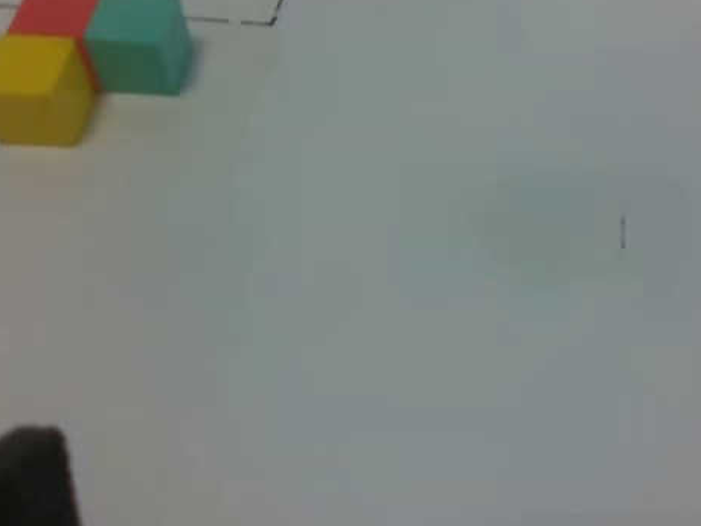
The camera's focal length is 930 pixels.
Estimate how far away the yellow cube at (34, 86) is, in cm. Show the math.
True size ≈ 5.4 cm
Edge pixels: (32, 143), (36, 36)
Size in pixels = sqrt((36 - 32)^2 + (143 - 36)^2) = 107 px
Distance = focal length * true size / size in pixels = 930 * 5.4 / 107 = 46.9 cm
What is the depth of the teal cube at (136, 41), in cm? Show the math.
True size ≈ 5.8 cm
Edge pixels: (84, 41), (191, 41)
Size in pixels = 191 - 84 = 107 px
Distance = focal length * true size / size in pixels = 930 * 5.8 / 107 = 50.4 cm
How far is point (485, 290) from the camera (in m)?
0.419
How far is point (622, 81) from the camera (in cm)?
50.2
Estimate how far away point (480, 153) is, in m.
0.471
